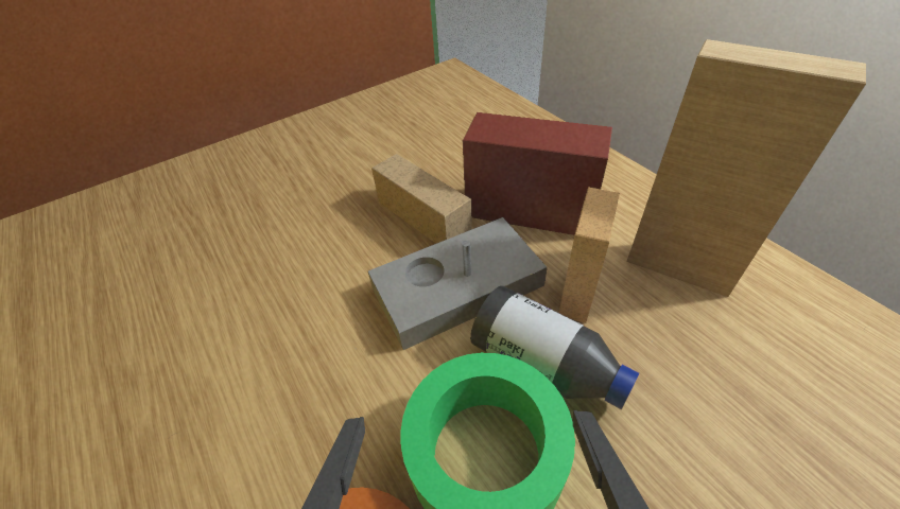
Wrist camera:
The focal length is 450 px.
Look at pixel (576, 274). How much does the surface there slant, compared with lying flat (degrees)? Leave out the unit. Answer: 90
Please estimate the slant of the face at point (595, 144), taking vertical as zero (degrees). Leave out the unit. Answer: 90
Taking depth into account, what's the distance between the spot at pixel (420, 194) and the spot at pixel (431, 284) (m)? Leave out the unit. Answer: 0.098
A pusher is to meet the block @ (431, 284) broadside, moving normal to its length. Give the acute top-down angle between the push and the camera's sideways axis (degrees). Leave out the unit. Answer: 67
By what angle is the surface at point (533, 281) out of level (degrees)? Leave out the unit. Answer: 90
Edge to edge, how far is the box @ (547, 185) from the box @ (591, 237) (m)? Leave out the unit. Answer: 0.049
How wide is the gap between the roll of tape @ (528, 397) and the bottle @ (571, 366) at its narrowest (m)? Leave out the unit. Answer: 0.005
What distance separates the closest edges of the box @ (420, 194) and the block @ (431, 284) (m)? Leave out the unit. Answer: 0.007
